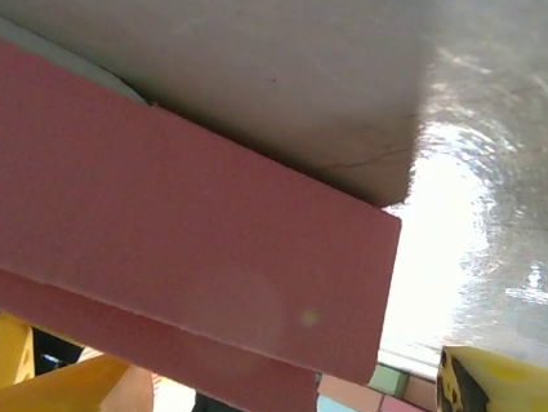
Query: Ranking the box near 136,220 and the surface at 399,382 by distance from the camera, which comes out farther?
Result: The surface at 399,382.
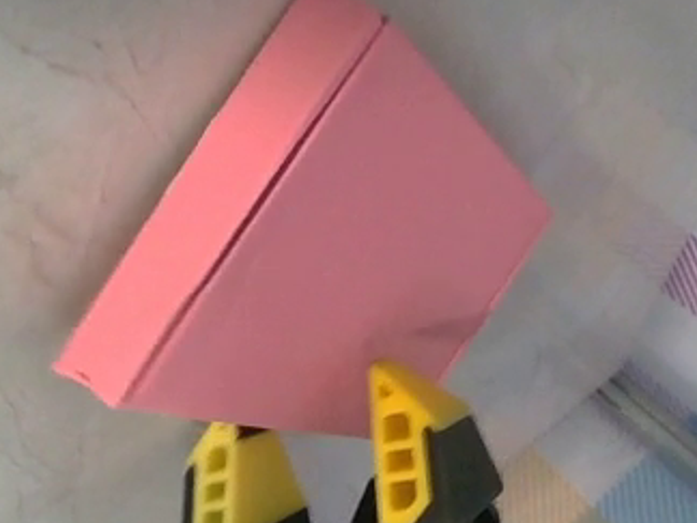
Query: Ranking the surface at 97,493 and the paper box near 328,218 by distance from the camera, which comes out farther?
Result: The surface at 97,493.
